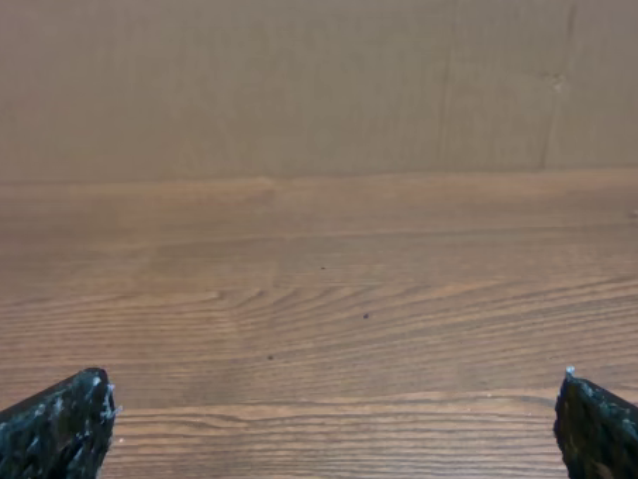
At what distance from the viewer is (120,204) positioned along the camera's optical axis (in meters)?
0.568

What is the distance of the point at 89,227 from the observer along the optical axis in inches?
20.51

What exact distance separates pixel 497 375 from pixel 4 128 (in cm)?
64.3

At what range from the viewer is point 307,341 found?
1.142 ft

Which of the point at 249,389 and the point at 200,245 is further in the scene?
the point at 200,245

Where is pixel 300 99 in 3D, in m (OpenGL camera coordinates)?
(-0.023, 0.177, -0.578)

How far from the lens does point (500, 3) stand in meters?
0.520

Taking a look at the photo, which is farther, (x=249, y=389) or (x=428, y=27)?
(x=428, y=27)

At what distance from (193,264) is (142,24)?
29.9cm

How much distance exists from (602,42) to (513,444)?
51.2 centimetres

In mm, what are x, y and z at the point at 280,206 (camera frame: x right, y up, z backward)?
(-44, 39, -546)

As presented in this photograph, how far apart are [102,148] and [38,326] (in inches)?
12.00

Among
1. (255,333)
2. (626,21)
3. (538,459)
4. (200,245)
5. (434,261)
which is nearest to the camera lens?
(538,459)

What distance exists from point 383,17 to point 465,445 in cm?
46.4

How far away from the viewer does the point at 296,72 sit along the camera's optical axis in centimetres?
56.1

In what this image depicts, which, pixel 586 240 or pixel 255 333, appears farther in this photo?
pixel 586 240

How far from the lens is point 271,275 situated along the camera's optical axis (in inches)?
16.77

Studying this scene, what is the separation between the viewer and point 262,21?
0.534 meters

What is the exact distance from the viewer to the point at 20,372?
33.6 centimetres

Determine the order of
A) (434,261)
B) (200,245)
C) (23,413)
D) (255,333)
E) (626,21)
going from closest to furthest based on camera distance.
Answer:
(23,413) < (255,333) < (434,261) < (200,245) < (626,21)

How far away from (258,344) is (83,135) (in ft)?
1.379

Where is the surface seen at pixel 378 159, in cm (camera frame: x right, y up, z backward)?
(8.0, 10.7, -61.6)

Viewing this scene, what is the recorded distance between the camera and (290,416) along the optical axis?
0.291 metres
